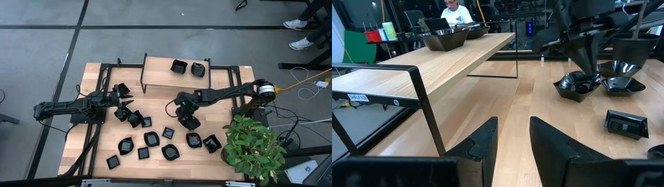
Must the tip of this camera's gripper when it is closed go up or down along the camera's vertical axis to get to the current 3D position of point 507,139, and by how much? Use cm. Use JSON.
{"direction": "down", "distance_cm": 6.3}

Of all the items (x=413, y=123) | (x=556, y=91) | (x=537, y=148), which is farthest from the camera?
(x=556, y=91)

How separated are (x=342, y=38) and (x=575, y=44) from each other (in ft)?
12.079

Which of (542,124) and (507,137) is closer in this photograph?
(542,124)

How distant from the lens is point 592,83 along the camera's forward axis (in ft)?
1.305

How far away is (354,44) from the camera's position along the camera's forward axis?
2.736 m

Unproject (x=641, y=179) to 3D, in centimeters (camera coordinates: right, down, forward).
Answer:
(3.1, 1.9, 3.7)

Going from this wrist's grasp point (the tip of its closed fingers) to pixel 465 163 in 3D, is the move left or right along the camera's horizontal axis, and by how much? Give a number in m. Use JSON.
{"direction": "left", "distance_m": 0.018}

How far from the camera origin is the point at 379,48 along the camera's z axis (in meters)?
3.337

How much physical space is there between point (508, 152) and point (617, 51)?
462 millimetres

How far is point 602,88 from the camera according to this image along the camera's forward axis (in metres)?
0.447

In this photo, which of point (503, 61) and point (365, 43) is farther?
point (365, 43)

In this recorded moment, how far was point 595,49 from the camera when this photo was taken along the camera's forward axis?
1.065ft

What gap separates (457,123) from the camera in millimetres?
369

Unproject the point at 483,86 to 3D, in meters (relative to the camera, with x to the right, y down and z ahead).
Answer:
(-0.052, -0.029, 0.538)

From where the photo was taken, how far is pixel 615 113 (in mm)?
329

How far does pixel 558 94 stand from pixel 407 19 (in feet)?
8.411

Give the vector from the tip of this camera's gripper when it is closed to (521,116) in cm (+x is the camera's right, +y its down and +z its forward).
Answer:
(3.8, 2.8, 26.0)

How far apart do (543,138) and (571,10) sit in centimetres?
31.1

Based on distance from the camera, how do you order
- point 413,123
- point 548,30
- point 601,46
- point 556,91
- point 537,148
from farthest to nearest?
point 601,46 → point 556,91 → point 413,123 → point 548,30 → point 537,148

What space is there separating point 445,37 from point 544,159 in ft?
1.071

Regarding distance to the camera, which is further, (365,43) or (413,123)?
(365,43)

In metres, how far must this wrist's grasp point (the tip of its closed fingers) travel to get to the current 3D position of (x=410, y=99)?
0.121

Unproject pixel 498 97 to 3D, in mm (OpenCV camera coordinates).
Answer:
(-5, 8, 457)

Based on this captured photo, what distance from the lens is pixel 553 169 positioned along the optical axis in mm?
72

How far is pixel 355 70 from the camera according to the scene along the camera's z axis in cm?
28.0

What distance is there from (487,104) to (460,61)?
17.4 cm
